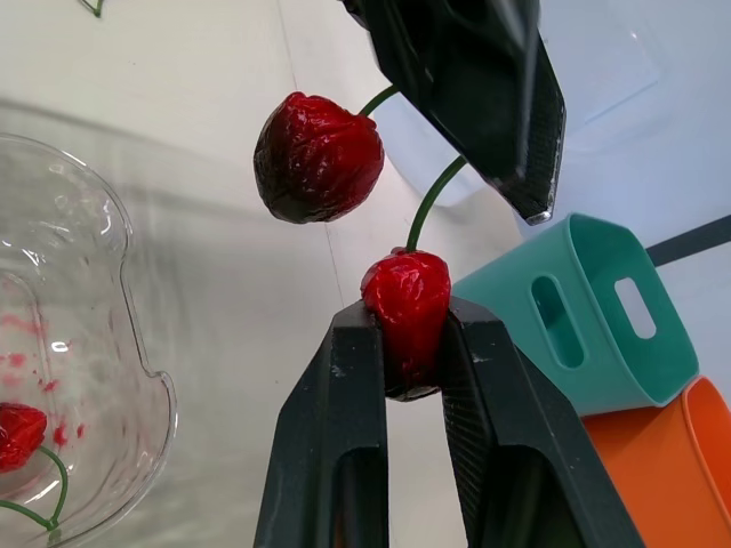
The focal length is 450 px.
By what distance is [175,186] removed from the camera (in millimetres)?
296

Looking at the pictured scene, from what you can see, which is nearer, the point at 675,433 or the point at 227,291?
the point at 227,291

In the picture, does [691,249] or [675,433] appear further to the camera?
[691,249]

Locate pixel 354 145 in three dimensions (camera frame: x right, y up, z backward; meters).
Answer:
(-0.002, 0.026, -0.090)

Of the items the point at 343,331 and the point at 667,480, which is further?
the point at 667,480

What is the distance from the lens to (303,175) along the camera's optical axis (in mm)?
90

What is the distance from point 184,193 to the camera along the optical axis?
0.981 ft

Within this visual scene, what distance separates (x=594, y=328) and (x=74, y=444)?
343 mm

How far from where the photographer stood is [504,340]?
0.073 m

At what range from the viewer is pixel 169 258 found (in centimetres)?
27.3

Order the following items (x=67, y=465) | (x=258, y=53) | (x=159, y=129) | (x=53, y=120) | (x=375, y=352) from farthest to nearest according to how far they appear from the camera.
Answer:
(x=258, y=53) > (x=159, y=129) > (x=53, y=120) > (x=67, y=465) > (x=375, y=352)

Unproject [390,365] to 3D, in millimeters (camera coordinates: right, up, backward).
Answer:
(4, -16, -82)

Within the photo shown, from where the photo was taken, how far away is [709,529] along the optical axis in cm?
33.1

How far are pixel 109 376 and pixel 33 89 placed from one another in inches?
6.86

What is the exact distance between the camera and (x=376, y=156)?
9.2 centimetres

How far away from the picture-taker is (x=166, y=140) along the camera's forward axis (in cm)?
30.6

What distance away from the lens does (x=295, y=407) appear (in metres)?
0.066

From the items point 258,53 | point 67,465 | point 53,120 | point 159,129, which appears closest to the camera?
point 67,465

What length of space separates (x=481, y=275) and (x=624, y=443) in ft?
0.615

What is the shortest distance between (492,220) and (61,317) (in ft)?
1.695

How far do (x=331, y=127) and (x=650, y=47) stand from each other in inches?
15.24

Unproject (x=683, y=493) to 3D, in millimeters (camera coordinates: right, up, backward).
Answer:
(246, -169, -344)

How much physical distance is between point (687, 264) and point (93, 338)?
0.663 m
